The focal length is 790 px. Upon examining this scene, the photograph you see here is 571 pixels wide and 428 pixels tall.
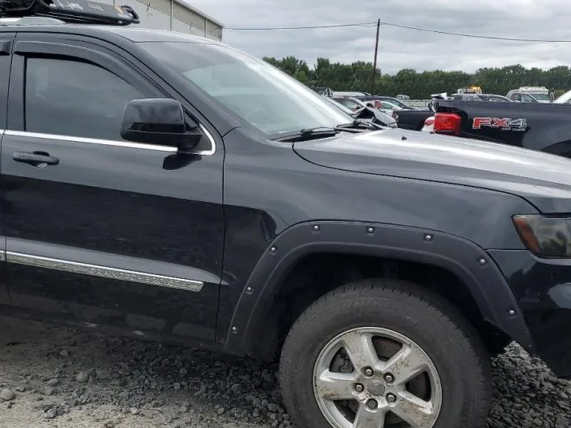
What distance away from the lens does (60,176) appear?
365 cm

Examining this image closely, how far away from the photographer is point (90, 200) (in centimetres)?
359

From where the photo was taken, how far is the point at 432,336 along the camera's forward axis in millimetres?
3127

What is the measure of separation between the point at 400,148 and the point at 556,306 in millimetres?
953

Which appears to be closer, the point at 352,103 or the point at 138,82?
the point at 138,82

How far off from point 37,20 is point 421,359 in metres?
2.61

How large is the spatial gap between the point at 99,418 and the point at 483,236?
196 centimetres

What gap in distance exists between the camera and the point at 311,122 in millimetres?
4046

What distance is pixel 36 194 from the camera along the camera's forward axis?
3.70 metres

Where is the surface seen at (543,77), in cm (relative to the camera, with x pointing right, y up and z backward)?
(2273, 1201, -7500)

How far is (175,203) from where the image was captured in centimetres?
346

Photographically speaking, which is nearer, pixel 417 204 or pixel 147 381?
pixel 417 204

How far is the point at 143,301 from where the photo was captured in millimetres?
3552

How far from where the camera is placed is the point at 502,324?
10.1ft

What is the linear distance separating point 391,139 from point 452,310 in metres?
1.00

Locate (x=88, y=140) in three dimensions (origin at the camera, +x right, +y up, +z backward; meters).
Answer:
(-0.92, 0.34, -3.66)

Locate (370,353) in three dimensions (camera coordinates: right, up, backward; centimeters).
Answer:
(34, -56, -320)

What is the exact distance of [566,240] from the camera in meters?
3.15

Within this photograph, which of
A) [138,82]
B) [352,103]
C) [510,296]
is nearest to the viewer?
[510,296]

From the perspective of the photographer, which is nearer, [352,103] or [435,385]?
[435,385]

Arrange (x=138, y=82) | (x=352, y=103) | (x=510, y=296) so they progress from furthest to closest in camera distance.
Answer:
(x=352, y=103)
(x=138, y=82)
(x=510, y=296)

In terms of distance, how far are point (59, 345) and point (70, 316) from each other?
1072mm

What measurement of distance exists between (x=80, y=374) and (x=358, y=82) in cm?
6859
